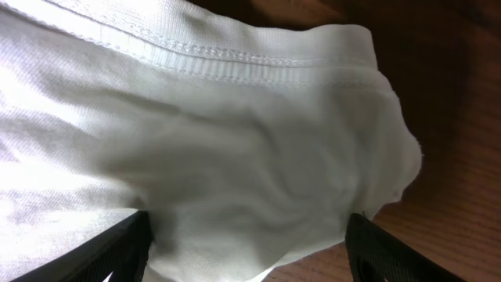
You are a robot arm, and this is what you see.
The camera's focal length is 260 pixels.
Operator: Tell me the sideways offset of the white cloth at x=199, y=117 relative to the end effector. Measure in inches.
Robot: left by 0.7in
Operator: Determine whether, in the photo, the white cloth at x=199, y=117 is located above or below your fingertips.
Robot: above
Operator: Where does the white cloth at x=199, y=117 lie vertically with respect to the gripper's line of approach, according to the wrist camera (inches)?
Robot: up by 1.5in
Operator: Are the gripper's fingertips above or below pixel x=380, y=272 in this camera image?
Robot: above
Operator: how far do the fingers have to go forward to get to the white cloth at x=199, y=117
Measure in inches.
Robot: 0.7in
